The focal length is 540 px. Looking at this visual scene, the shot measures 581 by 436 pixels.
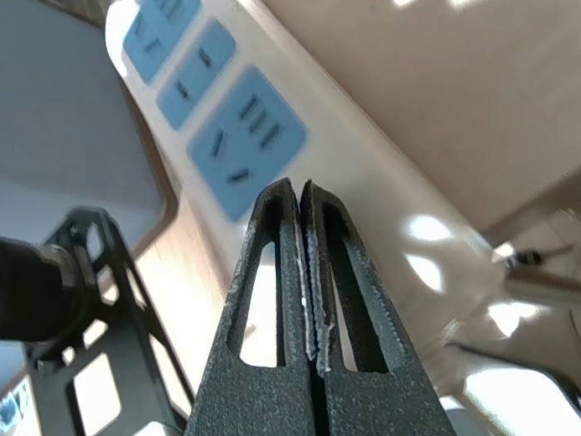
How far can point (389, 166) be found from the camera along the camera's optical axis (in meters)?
0.144

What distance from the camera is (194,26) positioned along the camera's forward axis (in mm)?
212

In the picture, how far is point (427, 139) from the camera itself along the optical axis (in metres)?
0.146

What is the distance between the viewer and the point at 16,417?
148.7cm

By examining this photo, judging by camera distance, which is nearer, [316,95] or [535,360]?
[316,95]

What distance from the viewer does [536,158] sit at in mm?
127

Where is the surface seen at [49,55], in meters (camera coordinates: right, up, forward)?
(-0.588, 0.397, 1.287)

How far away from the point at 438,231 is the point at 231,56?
10.5 cm

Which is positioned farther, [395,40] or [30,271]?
[30,271]

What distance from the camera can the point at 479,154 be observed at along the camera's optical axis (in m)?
0.135

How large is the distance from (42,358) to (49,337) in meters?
0.037

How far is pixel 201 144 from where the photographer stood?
19.0 centimetres

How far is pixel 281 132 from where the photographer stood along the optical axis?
0.559 feet

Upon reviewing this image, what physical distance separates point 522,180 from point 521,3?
45 mm

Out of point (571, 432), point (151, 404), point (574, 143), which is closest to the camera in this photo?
point (574, 143)

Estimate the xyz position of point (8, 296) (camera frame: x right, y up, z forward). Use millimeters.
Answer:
(-218, -61, 405)

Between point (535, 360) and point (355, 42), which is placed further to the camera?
point (535, 360)

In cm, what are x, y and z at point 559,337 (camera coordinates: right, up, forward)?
(29.2, -13.0, 61.2)

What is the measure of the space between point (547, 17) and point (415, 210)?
0.179 ft

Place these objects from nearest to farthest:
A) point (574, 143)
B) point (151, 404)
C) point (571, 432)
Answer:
1. point (574, 143)
2. point (151, 404)
3. point (571, 432)

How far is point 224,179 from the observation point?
177mm

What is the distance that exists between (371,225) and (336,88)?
0.049 m

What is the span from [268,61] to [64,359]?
0.393 meters
